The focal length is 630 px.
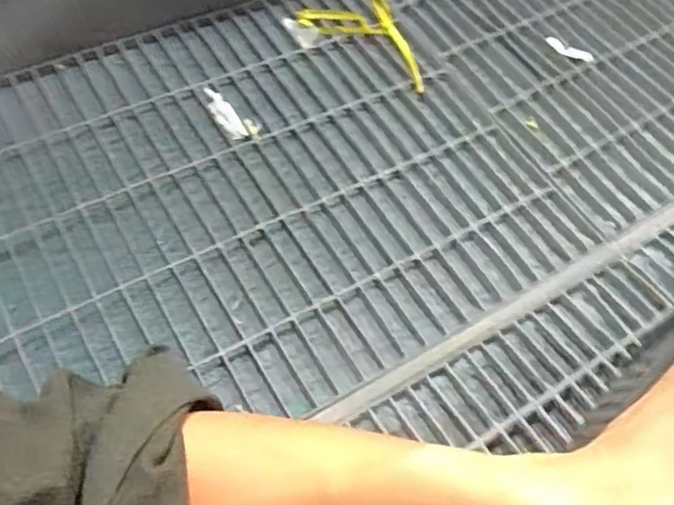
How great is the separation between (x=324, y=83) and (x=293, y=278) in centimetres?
51.5

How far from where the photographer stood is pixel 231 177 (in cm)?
121.6

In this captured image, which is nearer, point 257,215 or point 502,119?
point 257,215

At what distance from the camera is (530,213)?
1251mm

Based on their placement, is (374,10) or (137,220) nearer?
(137,220)

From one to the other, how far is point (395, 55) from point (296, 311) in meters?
0.69

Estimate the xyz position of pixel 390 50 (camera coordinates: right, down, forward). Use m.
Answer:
(0.121, -0.456, 1.417)

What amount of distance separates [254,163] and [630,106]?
2.843 ft

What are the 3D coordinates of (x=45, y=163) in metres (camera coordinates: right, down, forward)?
(-0.527, -0.161, 1.147)

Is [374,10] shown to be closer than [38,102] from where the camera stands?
No

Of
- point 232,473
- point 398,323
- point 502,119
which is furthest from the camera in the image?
point 502,119

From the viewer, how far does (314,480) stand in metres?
0.27

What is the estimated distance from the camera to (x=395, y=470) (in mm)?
253

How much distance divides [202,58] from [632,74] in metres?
0.99

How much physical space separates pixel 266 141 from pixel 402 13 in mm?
560

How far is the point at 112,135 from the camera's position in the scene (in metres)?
1.23

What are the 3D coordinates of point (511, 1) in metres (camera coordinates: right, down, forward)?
(0.468, -0.676, 1.686)

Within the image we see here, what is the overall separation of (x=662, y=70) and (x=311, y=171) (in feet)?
2.85

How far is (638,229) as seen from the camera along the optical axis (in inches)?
48.64

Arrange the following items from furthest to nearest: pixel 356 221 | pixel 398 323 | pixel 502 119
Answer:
pixel 502 119, pixel 356 221, pixel 398 323

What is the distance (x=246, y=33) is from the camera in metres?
1.42

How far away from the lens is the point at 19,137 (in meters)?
1.23

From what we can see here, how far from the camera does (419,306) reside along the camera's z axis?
3.695ft
